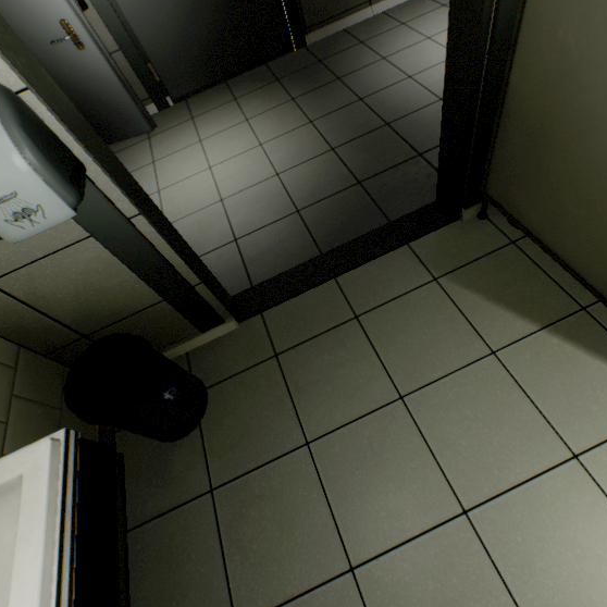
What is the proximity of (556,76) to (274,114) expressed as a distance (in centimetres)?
262

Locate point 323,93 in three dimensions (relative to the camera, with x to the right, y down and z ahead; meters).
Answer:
(0.20, -2.05, 3.28)

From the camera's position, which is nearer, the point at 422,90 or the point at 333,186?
the point at 333,186

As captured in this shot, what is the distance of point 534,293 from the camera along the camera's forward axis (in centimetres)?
177

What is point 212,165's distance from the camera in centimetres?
311

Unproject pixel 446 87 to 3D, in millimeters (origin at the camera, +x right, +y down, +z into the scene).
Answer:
(684, -1031, 1580)

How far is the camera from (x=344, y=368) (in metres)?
1.84

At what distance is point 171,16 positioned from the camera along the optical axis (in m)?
3.33

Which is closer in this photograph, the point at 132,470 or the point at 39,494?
the point at 39,494

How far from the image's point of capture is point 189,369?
2.09 m

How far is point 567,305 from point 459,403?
75 cm

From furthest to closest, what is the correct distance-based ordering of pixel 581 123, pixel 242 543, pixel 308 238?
pixel 308 238, pixel 242 543, pixel 581 123

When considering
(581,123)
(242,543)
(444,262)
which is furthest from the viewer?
(444,262)

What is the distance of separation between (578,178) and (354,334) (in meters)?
1.21

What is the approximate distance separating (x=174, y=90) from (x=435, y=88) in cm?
281

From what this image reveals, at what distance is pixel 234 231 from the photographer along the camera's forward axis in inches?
102

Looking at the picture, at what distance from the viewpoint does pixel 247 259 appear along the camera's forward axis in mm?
2414

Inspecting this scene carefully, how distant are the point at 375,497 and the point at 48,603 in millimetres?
1146

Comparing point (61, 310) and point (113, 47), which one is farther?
point (113, 47)

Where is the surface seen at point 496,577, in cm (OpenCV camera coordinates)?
(71, 99, 129)

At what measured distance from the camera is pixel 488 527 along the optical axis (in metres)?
1.37

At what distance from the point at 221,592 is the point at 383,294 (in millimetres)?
1551

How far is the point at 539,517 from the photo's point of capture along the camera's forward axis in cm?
134
